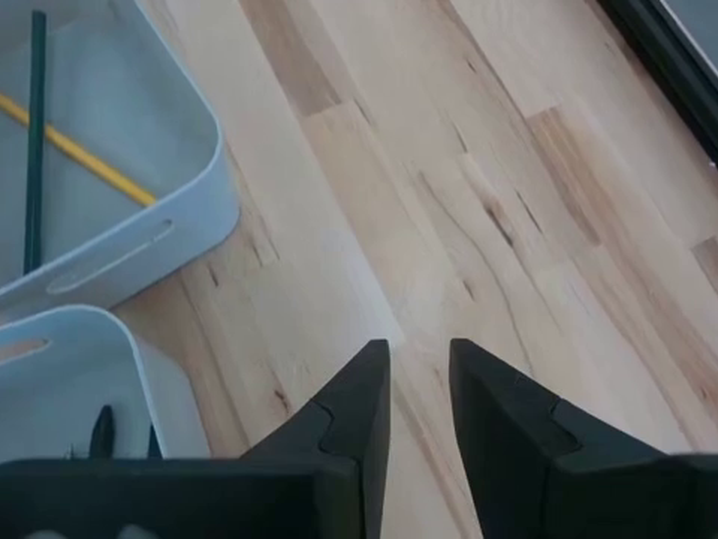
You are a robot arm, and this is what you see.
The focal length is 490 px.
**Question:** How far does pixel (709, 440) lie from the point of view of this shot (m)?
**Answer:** 0.257 metres.

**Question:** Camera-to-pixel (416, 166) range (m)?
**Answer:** 0.296 metres.

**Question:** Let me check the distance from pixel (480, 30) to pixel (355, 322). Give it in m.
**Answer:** 0.215 metres.

